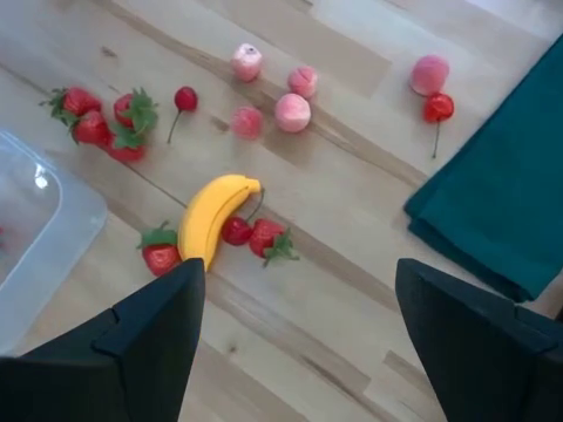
[request] The strawberry at [161, 256]: left or right of the hand?
[reply] Left
[request] The banana at [218, 199] sits on which side of the fingers, left or right?
[reply] Left
[request] Estimate how far from the lens the banana at [218, 199] is.
[reply] 32.4 cm
